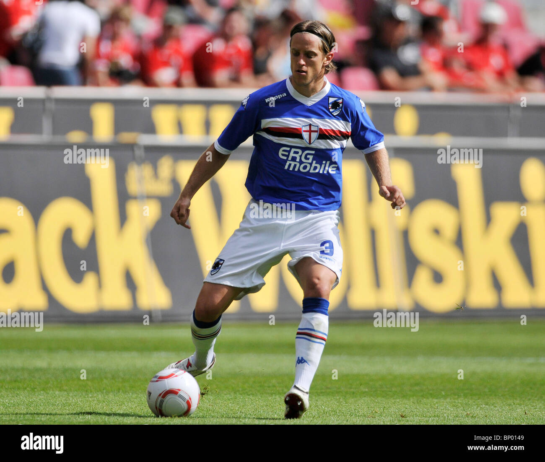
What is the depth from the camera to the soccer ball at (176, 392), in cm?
548.8
